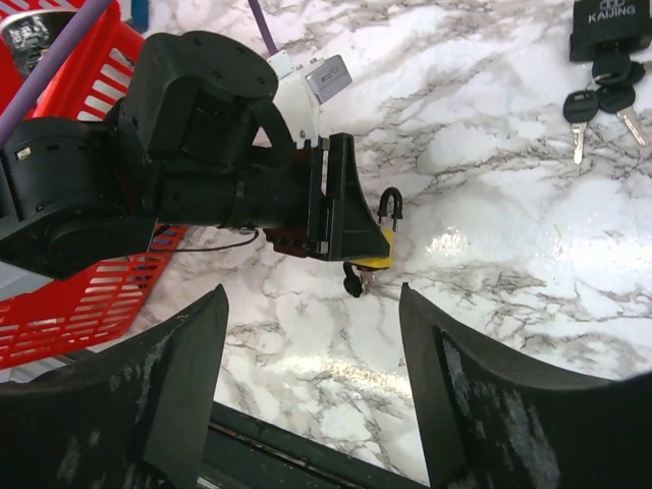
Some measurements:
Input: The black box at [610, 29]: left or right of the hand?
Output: Right
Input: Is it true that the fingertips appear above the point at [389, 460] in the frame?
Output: Yes
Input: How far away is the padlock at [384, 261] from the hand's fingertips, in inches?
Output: 9.3 inches
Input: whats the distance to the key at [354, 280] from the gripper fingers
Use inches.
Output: 9.7 inches
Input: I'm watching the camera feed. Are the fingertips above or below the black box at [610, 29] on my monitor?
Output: Below
